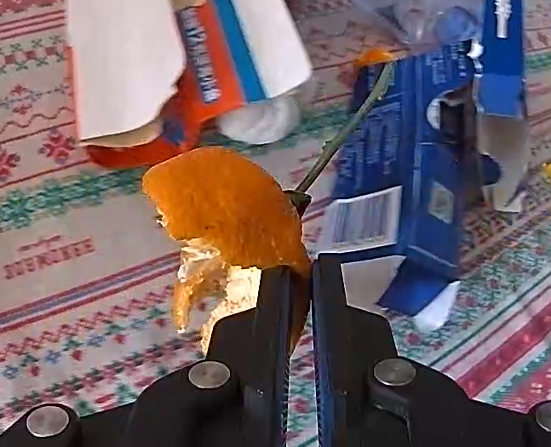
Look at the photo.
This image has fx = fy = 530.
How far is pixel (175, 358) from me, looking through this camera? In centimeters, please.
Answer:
20.5
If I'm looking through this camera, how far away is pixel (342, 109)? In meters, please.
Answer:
0.285
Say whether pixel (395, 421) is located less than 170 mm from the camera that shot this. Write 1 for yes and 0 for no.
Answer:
1
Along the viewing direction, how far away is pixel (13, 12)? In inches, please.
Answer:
9.4
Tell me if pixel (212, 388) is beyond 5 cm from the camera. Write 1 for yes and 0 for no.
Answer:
1
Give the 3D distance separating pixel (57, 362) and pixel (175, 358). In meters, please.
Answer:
0.048
